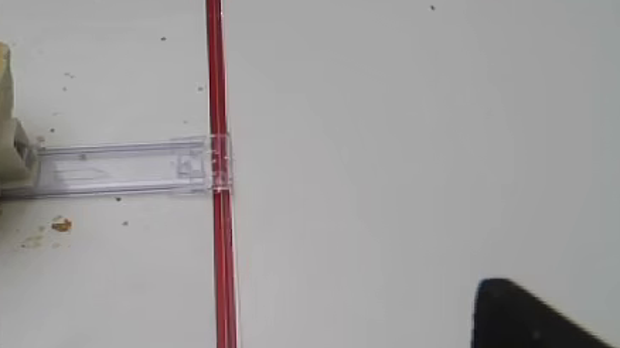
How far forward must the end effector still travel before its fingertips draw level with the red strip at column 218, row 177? 26.8 centimeters along the approach axis.
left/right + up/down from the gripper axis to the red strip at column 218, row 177 Move 0.7 centimeters to the left and 9.4 centimeters down.
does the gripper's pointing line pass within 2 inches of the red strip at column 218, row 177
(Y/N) N.
